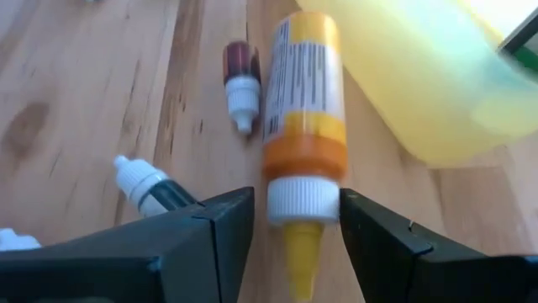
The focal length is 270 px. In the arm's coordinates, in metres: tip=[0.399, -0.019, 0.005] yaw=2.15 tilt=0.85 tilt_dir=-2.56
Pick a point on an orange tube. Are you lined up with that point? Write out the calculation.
Orange tube: at (305, 147)
Where the gripper would land if lowered straight down: (300, 198)
Offset right in the image ≈ 0.000 m
Offset up in the image ≈ 0.012 m
Image right, in the arm's axes = (cos(yaw), sin(yaw)) = (cos(2.15), sin(2.15)) = (-0.547, 0.837)
Image up, in the arm's axes = (-sin(yaw), cos(yaw)) = (-0.837, -0.547)
Move = offset right × image right + offset up × image up = 0.000 × (-0.547, 0.837) + 0.012 × (-0.837, -0.547) = (-0.010, -0.007) m
New position = tip + move = (0.399, -0.019) + (-0.010, -0.007) = (0.389, -0.026) m
Distance to move = √((-0.010)² + (-0.007)²) = 0.012 m
Lined up (within 0.02 m)? 0.012 < 0.02, so yes
